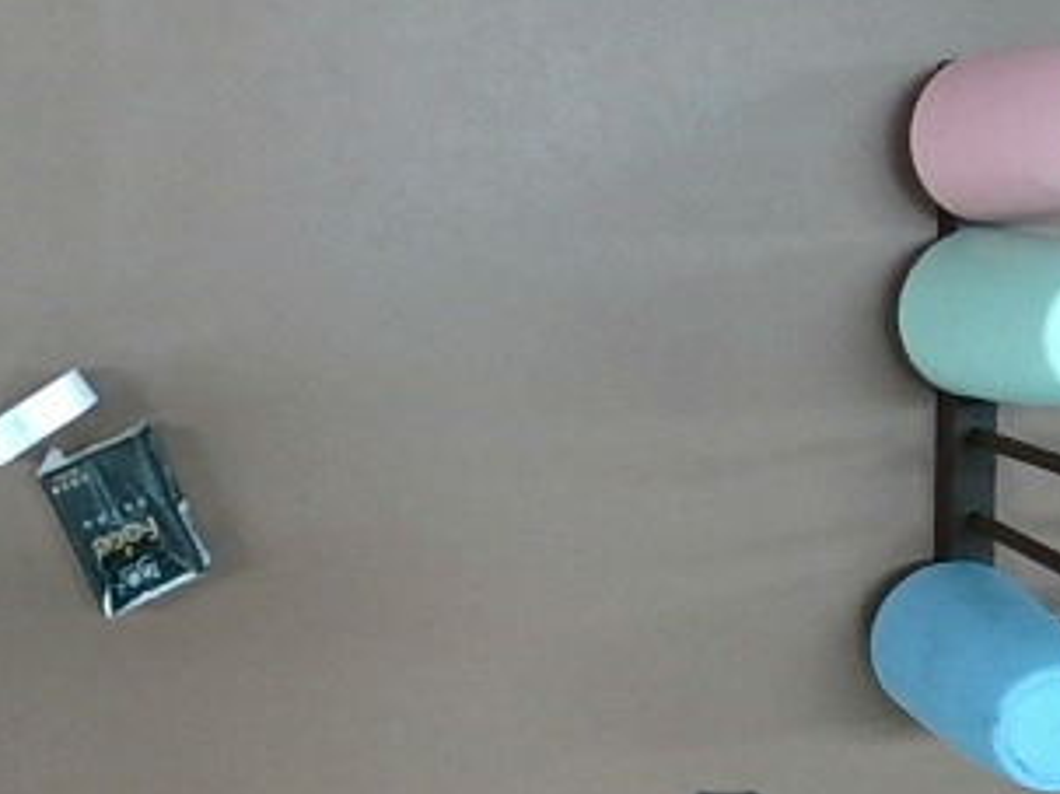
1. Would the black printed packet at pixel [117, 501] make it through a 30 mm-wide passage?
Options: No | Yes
No
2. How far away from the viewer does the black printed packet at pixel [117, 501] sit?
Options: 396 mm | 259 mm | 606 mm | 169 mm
606 mm
